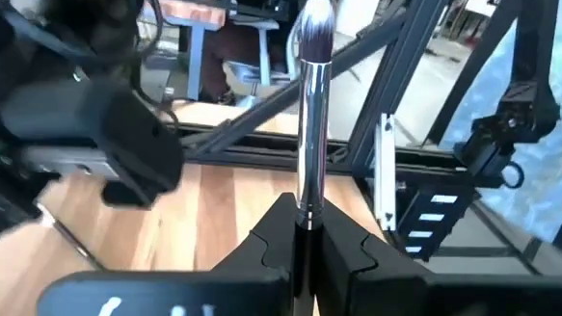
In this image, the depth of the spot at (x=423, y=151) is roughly 56 cm.
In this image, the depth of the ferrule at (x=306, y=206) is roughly 8 cm.
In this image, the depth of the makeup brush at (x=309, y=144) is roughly 8 cm.
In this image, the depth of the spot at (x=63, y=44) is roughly 16 cm.
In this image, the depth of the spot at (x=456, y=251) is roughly 154 cm.
